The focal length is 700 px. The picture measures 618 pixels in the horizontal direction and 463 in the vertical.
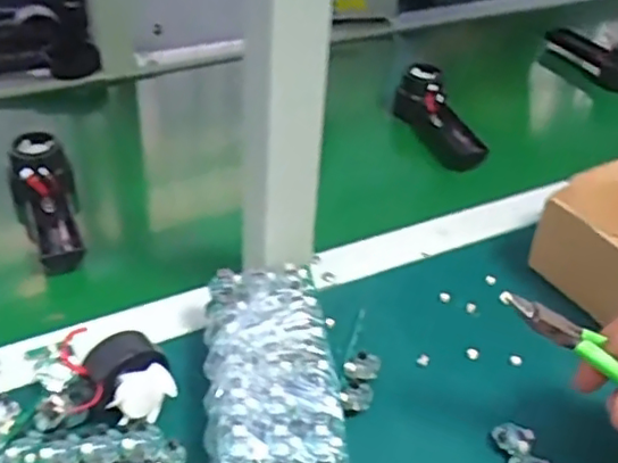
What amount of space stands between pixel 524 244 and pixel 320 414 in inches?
12.08

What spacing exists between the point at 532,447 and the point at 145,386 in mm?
249

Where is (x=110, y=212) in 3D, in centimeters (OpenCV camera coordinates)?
(-28.5, -2.8, 100.1)

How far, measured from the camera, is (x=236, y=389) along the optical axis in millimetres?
420

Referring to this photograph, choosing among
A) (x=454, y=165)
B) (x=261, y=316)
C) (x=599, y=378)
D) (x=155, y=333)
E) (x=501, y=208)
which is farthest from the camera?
(x=454, y=165)

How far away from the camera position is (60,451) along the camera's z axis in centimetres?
40.6

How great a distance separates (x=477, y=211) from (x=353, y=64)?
0.424m

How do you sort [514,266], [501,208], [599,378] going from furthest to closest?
[501,208] → [514,266] → [599,378]

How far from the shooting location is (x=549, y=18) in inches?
45.88

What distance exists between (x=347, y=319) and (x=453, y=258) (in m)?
0.124

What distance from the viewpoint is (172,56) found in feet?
2.871

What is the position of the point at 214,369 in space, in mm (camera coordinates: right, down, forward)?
(-61, 89, 450)

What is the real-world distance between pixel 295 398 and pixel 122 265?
0.720m

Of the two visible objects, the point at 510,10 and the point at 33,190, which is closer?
the point at 33,190

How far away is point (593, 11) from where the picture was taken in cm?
128.8

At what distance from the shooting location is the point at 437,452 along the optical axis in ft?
1.469

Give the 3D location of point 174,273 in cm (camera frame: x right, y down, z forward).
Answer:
(-20.6, 6.4, 106.7)

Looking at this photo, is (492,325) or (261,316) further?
(492,325)

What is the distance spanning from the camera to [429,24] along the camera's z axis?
1112 mm

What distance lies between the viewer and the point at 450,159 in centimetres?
73.7

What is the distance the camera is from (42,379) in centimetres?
45.6

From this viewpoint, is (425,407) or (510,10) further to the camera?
(510,10)

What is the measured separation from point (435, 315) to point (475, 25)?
28.85 inches
